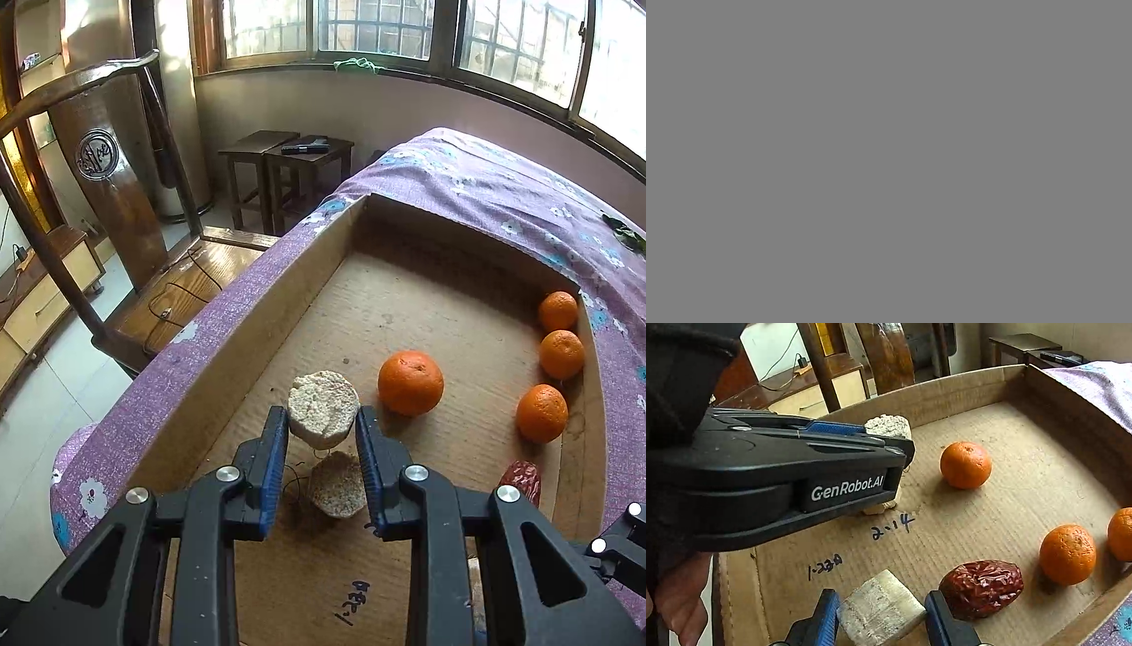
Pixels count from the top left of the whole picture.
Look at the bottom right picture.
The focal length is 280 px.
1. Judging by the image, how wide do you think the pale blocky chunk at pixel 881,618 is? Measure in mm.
My estimate is 31 mm.
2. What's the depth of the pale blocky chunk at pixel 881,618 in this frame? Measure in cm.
It's about 10.4 cm away.
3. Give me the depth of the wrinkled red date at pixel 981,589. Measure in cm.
Approximately 11.8 cm.
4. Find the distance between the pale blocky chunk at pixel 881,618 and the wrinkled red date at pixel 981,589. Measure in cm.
About 4.8 cm apart.
